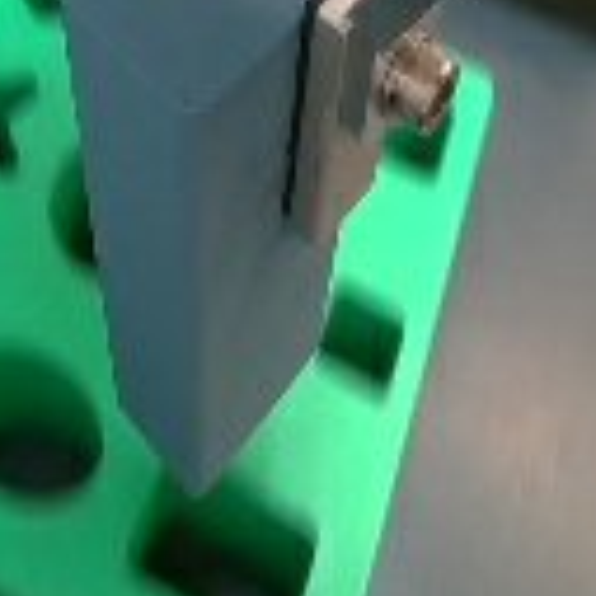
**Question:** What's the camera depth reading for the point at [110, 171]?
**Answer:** 128 millimeters

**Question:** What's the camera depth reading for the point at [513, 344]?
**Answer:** 331 millimeters

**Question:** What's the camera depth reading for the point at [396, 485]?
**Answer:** 294 millimeters

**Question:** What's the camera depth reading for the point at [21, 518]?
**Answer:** 214 millimeters

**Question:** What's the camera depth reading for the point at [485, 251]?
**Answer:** 350 millimeters

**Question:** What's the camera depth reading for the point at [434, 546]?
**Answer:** 287 millimeters

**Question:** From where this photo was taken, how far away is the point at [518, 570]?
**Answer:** 289 millimeters

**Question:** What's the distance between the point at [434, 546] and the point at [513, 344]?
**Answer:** 82 millimeters

